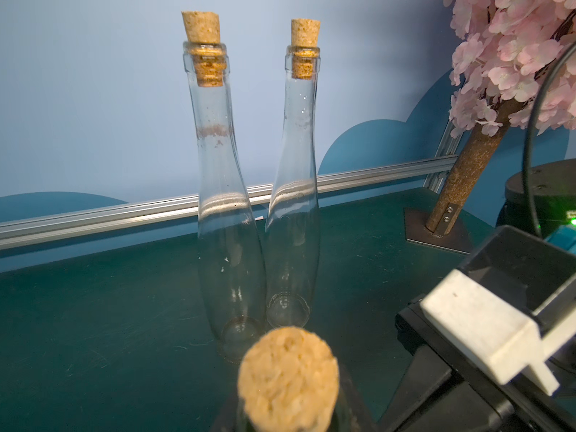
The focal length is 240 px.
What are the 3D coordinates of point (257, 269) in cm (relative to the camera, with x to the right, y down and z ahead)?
(-3.0, 5.2, 24.0)

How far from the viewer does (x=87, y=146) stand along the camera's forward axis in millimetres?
399

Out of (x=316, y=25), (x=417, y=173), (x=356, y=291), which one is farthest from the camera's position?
(x=417, y=173)

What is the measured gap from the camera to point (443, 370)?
5.09 inches

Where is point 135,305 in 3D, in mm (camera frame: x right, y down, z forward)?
(-237, 131, 369)

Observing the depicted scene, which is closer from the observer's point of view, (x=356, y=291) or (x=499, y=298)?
(x=499, y=298)

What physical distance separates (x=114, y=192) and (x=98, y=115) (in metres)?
0.125

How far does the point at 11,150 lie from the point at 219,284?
39.5cm

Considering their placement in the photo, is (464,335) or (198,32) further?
(198,32)

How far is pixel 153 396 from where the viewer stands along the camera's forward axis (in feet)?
0.900

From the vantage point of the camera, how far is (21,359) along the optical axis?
0.300 meters

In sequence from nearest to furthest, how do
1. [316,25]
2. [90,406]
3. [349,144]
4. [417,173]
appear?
[316,25]
[90,406]
[349,144]
[417,173]

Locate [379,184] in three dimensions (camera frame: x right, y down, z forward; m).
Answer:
(0.260, -0.079, 0.689)

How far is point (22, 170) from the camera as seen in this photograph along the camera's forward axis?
38.1 cm

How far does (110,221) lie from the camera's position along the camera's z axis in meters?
0.425

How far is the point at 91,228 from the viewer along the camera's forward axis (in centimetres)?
41.1

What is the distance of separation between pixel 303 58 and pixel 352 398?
0.203 metres

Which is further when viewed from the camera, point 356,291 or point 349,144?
point 349,144

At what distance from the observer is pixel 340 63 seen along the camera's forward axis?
0.497 m

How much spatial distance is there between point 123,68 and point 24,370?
40.0cm

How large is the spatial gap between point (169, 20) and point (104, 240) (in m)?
0.365

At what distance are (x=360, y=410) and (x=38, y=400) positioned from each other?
0.395m

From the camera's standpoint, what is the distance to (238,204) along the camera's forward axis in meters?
0.204
